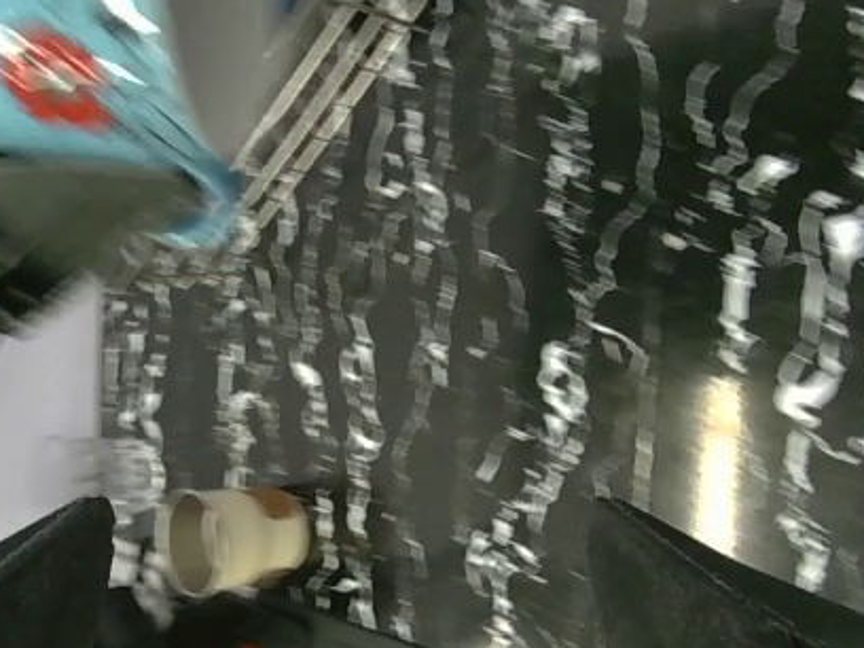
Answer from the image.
Input: If an editor dragged the two together until they overlapped, respecting occlusion by depth, which of the beige cup at (x=223, y=541) or the light blue cup at (x=39, y=26) would get covered?
Output: the beige cup
Input: Were the beige cup at (x=223, y=541) dragged directly away from the gripper, would it drift left or right in this view?
Output: left
